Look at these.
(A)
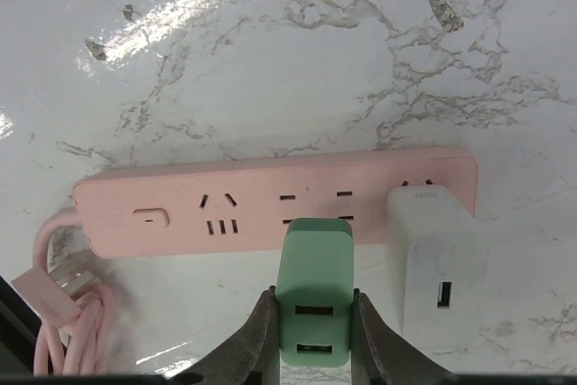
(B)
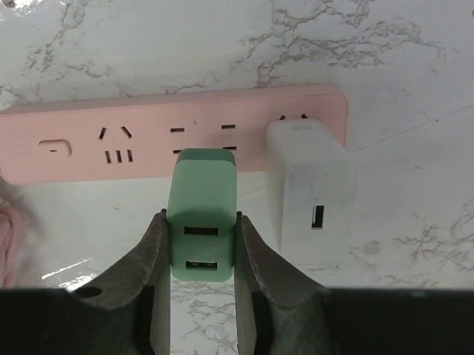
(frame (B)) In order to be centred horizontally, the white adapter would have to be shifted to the left.
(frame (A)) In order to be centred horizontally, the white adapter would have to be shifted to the left.
